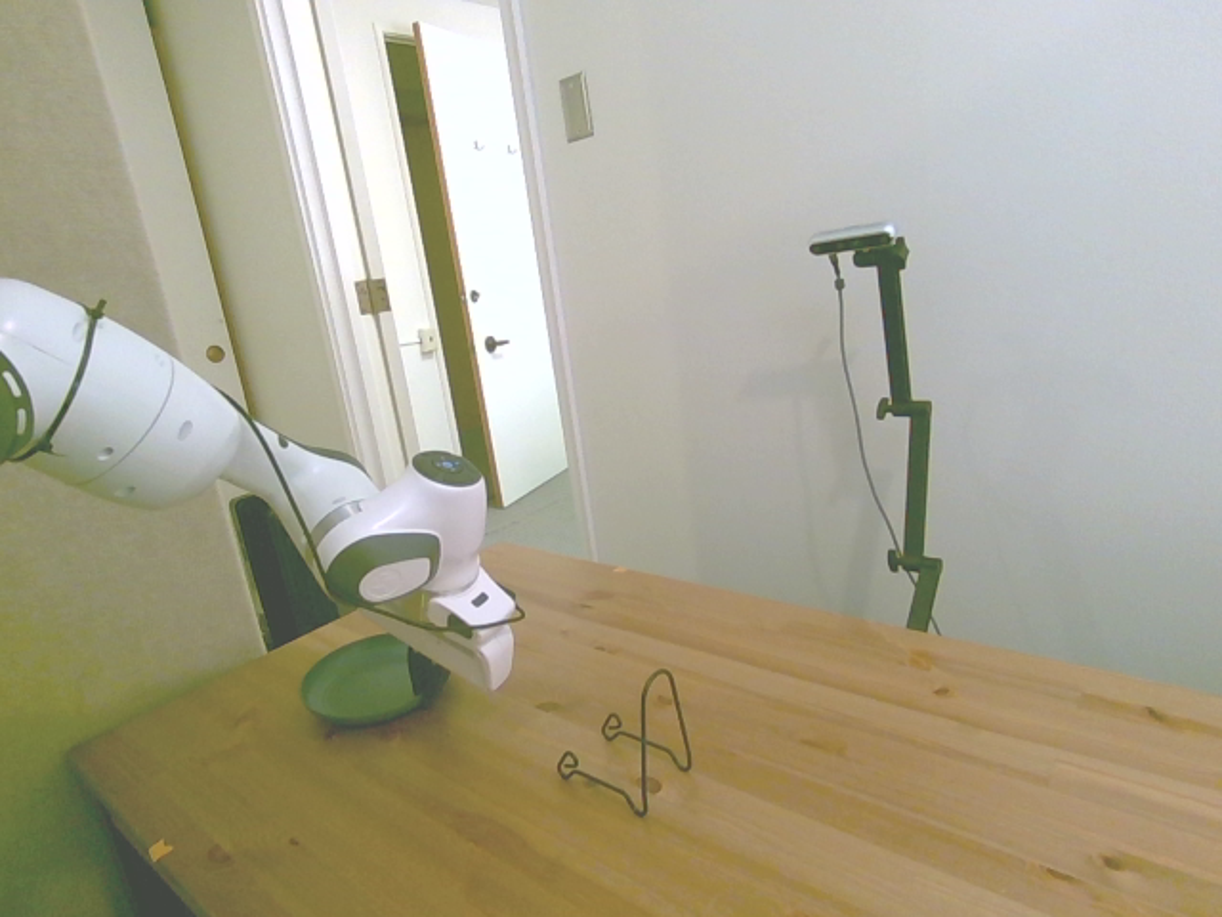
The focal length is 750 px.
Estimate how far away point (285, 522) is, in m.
0.73
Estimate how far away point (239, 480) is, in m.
0.68
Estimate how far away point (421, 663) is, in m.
0.87
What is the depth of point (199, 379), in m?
0.54
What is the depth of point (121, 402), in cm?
47.1
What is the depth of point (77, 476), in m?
0.48
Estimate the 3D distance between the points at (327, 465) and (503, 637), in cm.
25.6
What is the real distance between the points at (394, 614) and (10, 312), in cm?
50.1
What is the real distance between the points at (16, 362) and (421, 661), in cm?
54.2
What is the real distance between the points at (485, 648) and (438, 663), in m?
0.10
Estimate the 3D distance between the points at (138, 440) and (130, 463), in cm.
1.6
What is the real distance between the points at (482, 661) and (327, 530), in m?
0.23
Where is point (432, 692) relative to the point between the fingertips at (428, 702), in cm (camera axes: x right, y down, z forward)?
1.2, -2.1, -3.1
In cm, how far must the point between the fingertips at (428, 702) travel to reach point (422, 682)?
4.2
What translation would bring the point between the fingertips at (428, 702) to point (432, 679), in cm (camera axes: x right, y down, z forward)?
1.4, -4.0, -4.1
